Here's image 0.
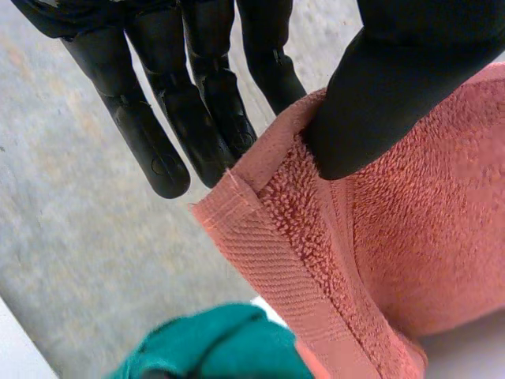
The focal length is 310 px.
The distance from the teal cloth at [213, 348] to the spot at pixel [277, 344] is 0.093 metres.
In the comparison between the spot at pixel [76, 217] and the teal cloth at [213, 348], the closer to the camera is the teal cloth at [213, 348].
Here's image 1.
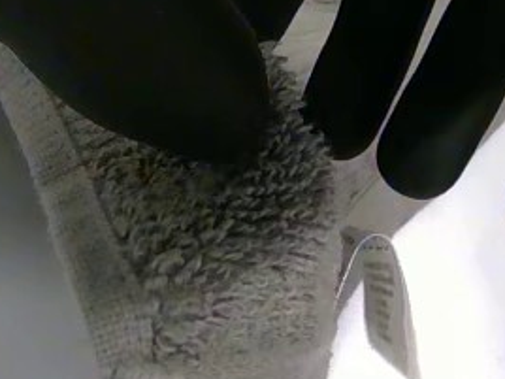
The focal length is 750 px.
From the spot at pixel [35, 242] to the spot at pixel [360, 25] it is 0.079 metres.
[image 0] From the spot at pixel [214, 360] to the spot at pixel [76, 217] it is 0.349 metres.
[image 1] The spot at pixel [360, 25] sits 0.130 metres from the camera.
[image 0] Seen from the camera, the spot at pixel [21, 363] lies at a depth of 0.491 metres.
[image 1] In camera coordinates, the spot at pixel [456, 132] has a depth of 0.123 metres.
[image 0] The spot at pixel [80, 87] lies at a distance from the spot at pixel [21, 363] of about 0.465 metres.
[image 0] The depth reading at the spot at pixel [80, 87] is 0.540 metres.
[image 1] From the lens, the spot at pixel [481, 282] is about 0.279 metres away.
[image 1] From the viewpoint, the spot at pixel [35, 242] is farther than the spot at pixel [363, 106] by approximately 0.024 metres.
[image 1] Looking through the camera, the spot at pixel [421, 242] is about 0.261 metres away.
